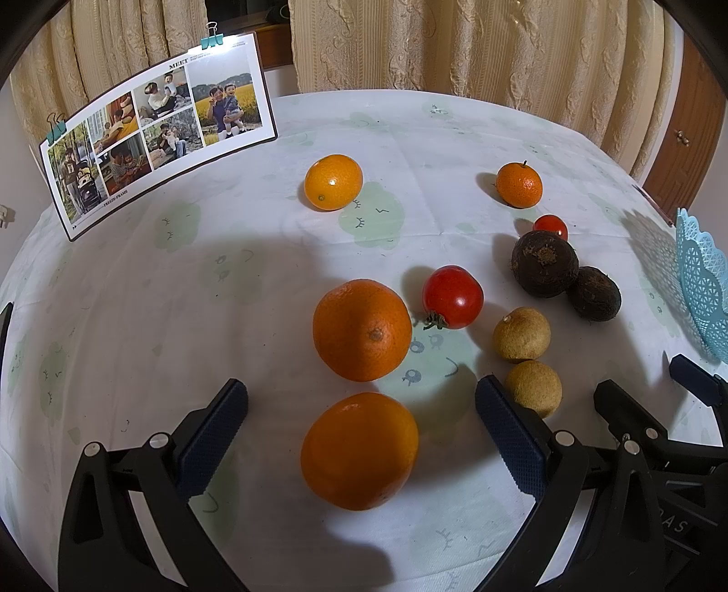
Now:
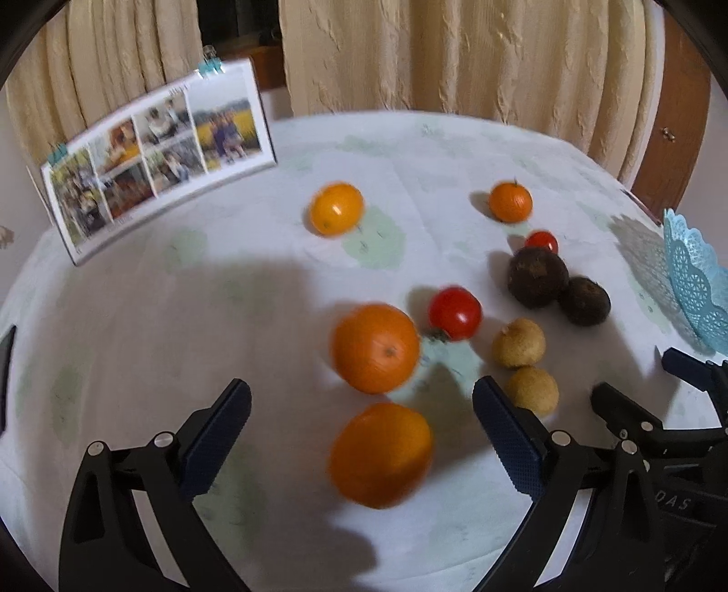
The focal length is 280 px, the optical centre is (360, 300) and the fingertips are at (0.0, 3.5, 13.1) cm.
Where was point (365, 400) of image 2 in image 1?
[348, 387]
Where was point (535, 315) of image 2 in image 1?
[541, 305]
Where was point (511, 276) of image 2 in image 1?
[517, 261]
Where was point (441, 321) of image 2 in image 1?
[438, 304]
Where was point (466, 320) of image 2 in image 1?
[465, 305]
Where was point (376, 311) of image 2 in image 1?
[364, 289]
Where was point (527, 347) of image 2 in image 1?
[530, 338]
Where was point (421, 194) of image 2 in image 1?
[426, 172]
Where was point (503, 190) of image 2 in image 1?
[511, 172]
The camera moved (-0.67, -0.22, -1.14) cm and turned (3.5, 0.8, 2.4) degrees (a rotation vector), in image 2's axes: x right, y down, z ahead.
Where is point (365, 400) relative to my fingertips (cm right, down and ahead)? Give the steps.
In image 1: (348, 387)
Lens distortion: small
Corrected for the turn = (348, 387) rotated by (-3.5, -0.8, -2.4) degrees = (348, 407)
Disparity in x = 348 - 365 = -17 px
Pixels from centre = 348 - 360 = -12 px
Depth = (focal length * move right - pixels from centre * move ahead) / disparity = (280 * (-0.67) - (-12) * (-1.14)) / (-17) = (-187.6 - 13.68) / (-17) = -201.28 / (-17) = 11.8 cm
Right of the camera = (x - centre x) * depth / focal length = (365 - 360) * 11.8 / 280 = 0.2 cm
Down from the camera = (y - centre y) * depth / focal length = (400 - 300) * 11.8 / 280 = 4.2 cm
Offset = (right, down, depth) - fingertips = (0.2, 4.2, 11.8) - (0.0, 3.5, 13.1) = (0.2, 0.7, -1.3) cm
Would the fingertips close on that exact spot? yes
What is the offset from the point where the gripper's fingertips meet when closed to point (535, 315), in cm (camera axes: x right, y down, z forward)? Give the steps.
In image 1: (541, 305)
Lens distortion: too large to triangulate
Depth ~ 14.9 cm
Right of the camera ~ 10.8 cm
Down from the camera ~ 0.9 cm
Offset = (right, down, depth) - fingertips = (10.8, 0.9, 14.9) - (0.0, 3.5, 13.1) = (10.8, -2.6, 1.8) cm
Would the fingertips close on that exact spot? no
